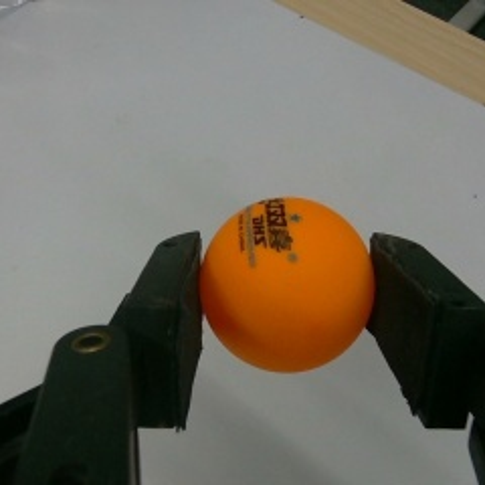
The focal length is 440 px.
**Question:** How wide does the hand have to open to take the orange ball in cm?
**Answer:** about 3.5 cm

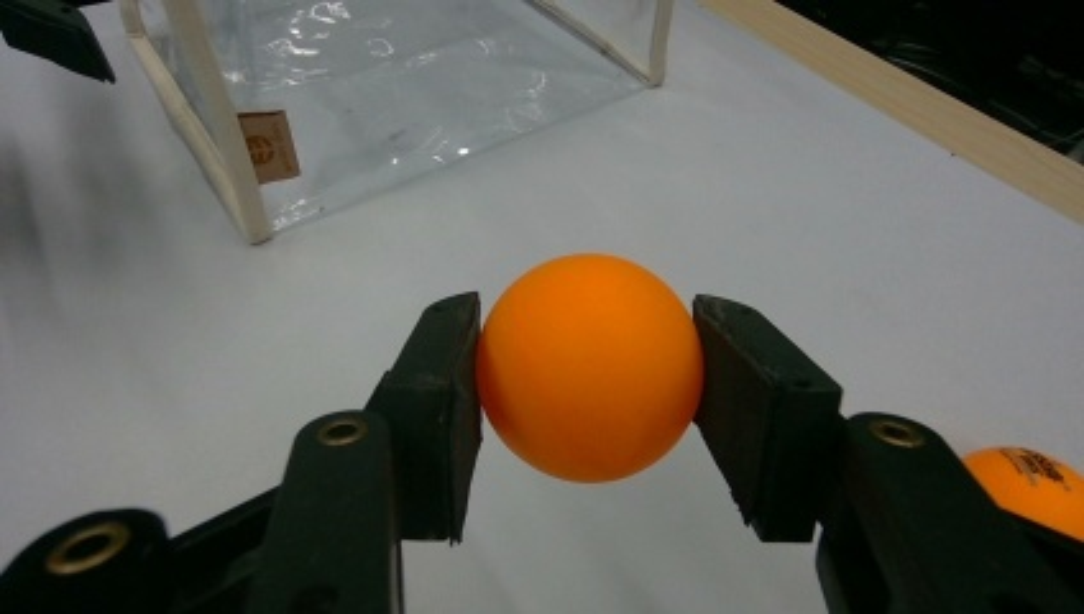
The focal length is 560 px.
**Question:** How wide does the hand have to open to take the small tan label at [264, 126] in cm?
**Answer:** about 1.7 cm

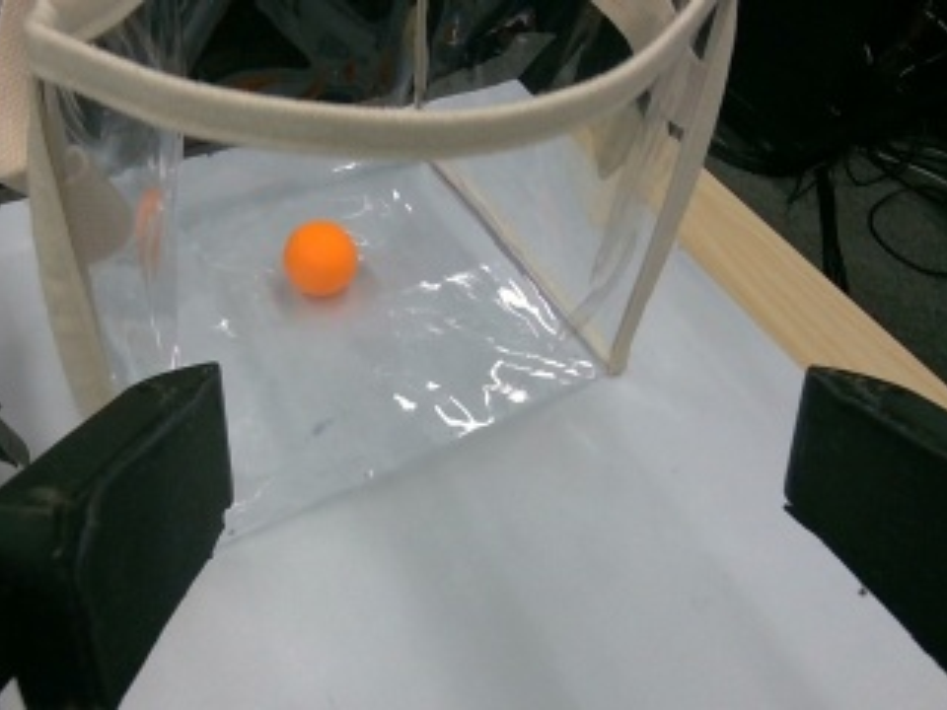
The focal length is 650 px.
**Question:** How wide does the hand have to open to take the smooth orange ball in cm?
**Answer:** about 3.9 cm

